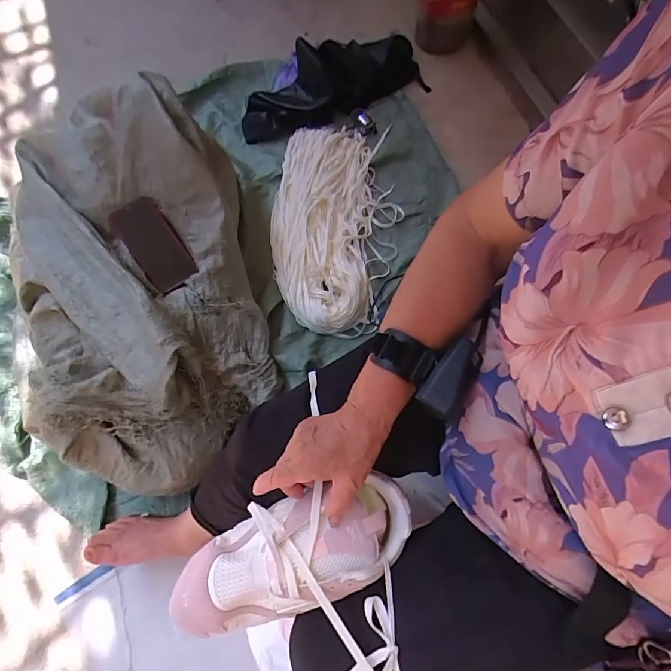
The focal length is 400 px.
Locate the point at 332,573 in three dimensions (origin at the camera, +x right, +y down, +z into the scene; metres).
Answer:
(-0.003, 0.220, 0.371)

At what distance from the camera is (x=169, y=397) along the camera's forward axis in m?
0.611

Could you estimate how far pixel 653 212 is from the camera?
20.1 cm

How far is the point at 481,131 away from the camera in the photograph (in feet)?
3.528

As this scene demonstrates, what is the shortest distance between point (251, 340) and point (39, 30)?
1285 millimetres

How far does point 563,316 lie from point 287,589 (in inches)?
12.97

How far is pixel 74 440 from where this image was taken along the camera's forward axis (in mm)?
608

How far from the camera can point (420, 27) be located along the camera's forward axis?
100.3 cm

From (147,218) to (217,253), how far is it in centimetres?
13.7

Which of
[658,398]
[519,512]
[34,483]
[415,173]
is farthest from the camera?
[415,173]

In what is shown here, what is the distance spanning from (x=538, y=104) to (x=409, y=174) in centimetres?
40.1

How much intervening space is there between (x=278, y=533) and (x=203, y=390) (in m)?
0.357

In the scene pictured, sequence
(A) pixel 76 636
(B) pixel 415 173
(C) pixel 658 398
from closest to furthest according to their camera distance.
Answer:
(C) pixel 658 398
(A) pixel 76 636
(B) pixel 415 173

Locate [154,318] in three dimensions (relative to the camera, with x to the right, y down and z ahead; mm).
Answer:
(-282, -27, 624)

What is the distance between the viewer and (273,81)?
43.96 inches

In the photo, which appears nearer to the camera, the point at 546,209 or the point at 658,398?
the point at 658,398

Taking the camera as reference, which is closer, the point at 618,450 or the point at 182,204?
the point at 618,450

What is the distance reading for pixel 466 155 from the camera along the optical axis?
3.525ft

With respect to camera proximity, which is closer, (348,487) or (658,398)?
(658,398)

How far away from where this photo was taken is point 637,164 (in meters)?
0.193

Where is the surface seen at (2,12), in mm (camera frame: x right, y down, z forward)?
(-1022, -989, 1227)

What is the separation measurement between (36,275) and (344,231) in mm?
587

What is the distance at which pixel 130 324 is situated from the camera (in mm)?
639
